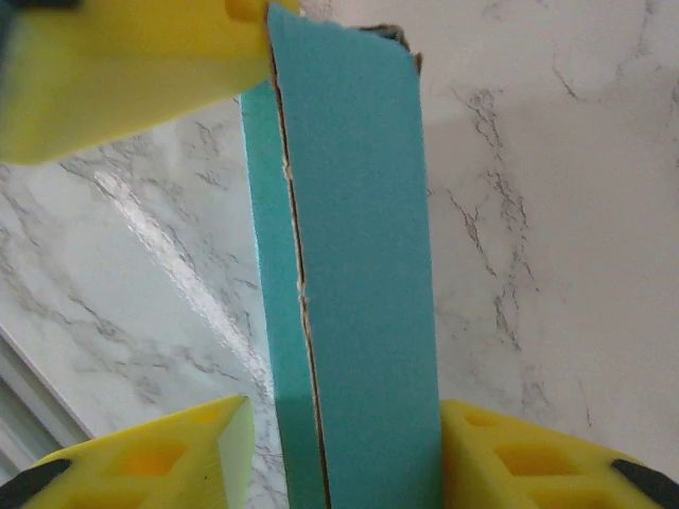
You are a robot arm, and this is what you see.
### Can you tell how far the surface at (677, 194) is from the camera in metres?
It's 0.191m away.

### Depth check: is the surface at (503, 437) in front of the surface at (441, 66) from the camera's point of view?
Yes.

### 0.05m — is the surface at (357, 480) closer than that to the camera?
No.

